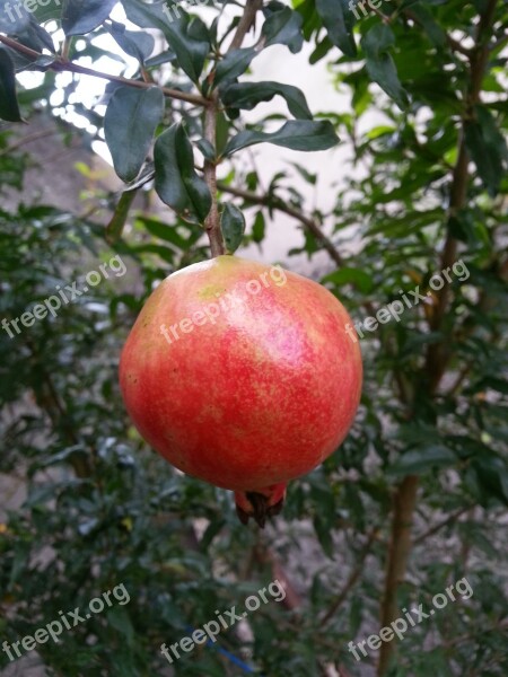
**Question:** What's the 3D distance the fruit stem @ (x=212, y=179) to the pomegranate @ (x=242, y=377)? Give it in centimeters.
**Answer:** 8.1 cm

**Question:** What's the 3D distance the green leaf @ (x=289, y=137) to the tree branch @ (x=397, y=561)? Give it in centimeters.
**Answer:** 34.8 cm

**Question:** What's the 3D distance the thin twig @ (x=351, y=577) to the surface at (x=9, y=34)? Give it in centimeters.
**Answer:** 52.9 cm

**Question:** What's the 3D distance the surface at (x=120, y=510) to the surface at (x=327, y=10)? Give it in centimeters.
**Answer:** 30.9 cm

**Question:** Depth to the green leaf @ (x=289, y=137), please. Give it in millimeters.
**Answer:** 367 mm

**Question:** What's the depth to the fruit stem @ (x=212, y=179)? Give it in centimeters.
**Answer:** 35.5 cm

